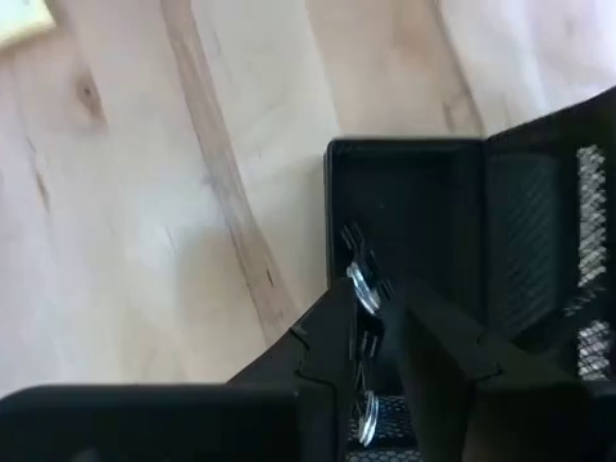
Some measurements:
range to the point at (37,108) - 6.7 inches
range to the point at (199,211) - 6.7 inches
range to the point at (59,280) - 6.8 inches
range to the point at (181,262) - 6.8 inches
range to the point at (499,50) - 6.6 inches
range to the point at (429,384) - 3.1 inches
